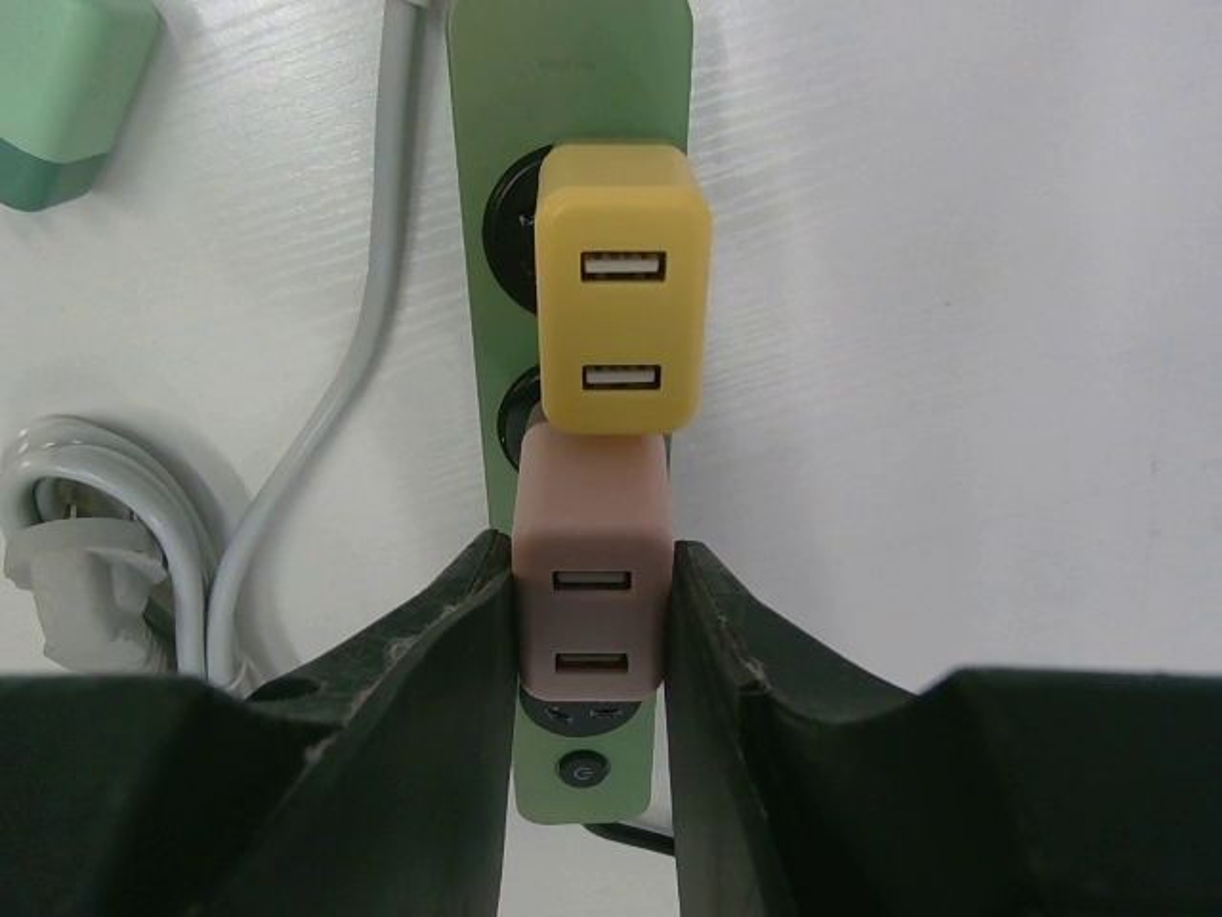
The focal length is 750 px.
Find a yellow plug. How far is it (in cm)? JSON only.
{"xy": [621, 214], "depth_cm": 10.5}
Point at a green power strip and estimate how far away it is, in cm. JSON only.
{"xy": [545, 71], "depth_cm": 13.7}
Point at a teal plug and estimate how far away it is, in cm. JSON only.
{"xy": [73, 56], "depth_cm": 13.5}
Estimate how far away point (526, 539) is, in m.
0.118
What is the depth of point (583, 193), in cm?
10.5
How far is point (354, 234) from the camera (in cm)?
17.8
